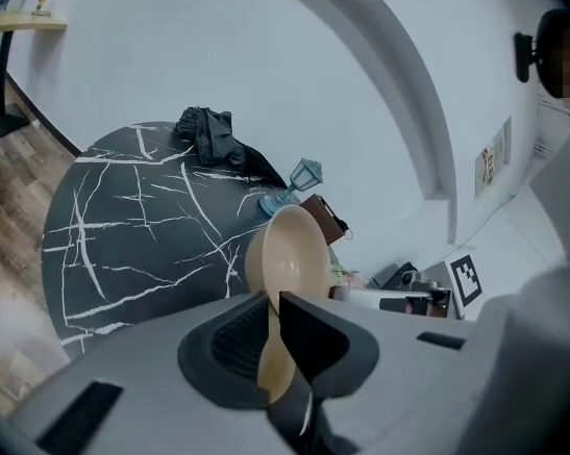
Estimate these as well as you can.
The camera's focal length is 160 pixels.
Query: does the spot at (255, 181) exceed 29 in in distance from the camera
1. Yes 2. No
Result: 2.
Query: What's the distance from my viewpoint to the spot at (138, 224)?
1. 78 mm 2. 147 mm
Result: 2.
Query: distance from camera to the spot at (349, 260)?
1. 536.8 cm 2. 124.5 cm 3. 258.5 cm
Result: 2.
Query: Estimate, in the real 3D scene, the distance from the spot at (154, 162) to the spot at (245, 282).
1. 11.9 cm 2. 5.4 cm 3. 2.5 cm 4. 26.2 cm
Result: 4.
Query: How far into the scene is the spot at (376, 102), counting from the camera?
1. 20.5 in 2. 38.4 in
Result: 1.
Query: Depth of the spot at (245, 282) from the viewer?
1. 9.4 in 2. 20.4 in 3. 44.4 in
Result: 1.
